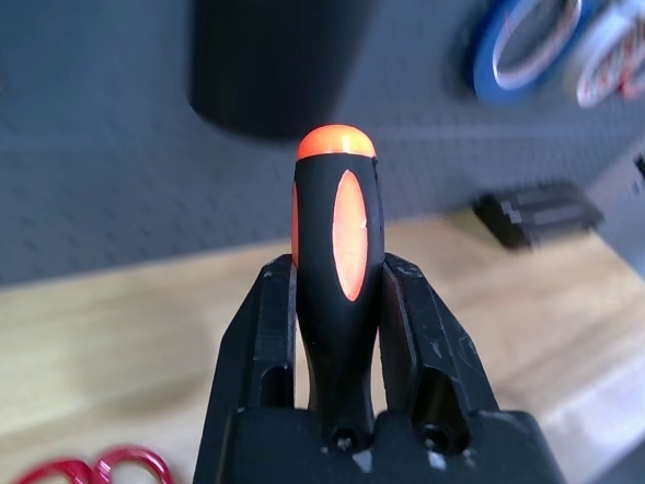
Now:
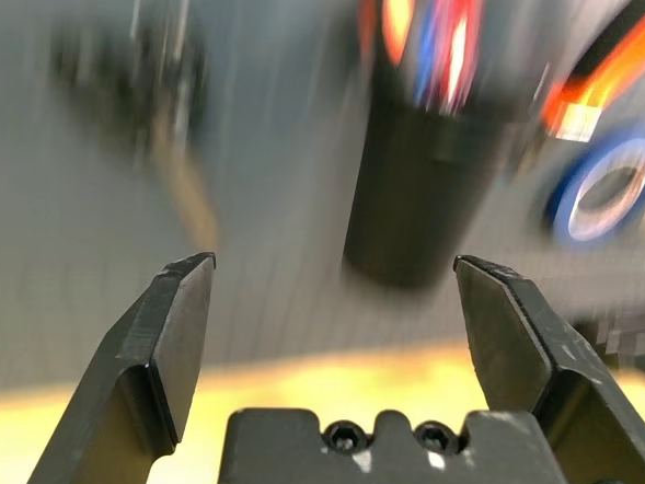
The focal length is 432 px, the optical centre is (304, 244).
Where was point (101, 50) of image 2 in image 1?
out of view
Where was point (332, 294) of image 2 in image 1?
[202, 159]
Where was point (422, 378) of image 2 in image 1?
hidden
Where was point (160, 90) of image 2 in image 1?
out of view
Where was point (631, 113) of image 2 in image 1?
out of view
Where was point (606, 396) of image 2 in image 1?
on the gripper
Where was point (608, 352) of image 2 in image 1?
[510, 229]
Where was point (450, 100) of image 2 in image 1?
out of view
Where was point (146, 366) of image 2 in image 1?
on the gripper
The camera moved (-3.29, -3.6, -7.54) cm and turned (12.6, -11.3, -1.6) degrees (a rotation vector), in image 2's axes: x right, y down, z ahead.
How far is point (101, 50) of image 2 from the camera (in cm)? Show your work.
In image 1: out of view, so can't triangulate
Depth: about 18.4 cm
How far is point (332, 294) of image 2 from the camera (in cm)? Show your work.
In image 1: (202, 159)
Lens distortion: small
With the camera's turn undone = (202, 159) rotated by (-12.6, 11.3, 1.6) degrees = (291, 255)
Disparity in x = 291 - 332 = -41 px
Pixels from centre = 291 - 304 = -13 px
Depth = (focal length * move right - pixels from centre * move ahead) / disparity = (432 * (-3.29) - (-13) * (-7.54)) / (-41) = (-1421.28 - 98.02) / (-41) = -1519.3 / (-41) = 37.1 cm
